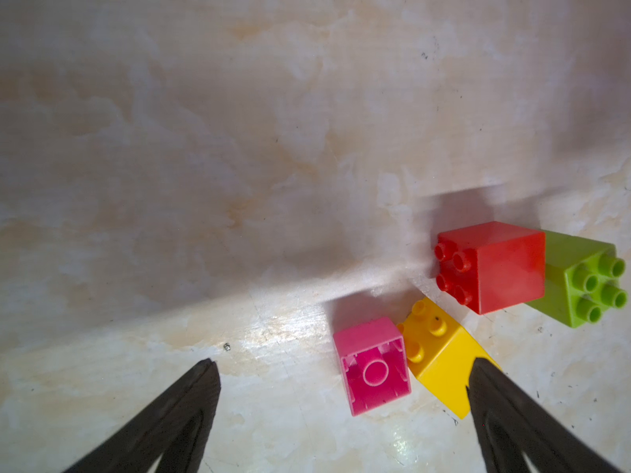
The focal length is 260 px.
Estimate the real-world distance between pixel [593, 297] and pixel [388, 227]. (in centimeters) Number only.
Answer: 10.4
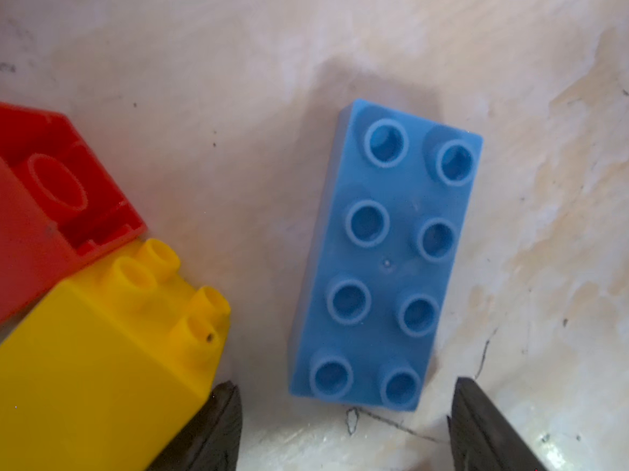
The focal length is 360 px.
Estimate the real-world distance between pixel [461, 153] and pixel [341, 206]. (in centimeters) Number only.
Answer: 3.0
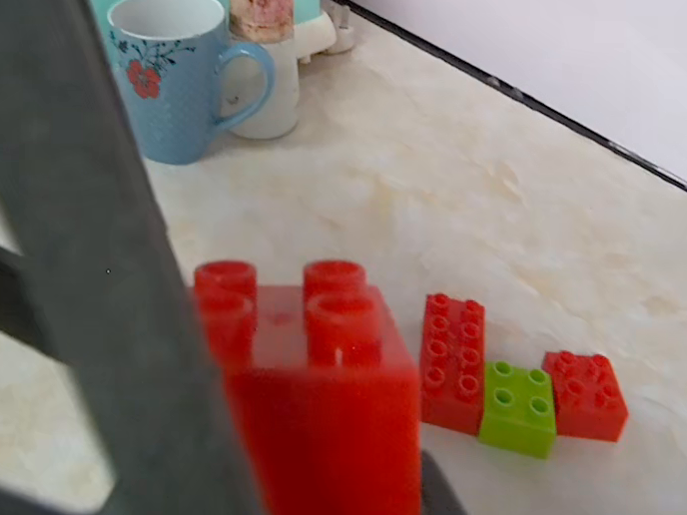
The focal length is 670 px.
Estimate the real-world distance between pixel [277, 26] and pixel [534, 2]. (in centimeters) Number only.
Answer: 25.8
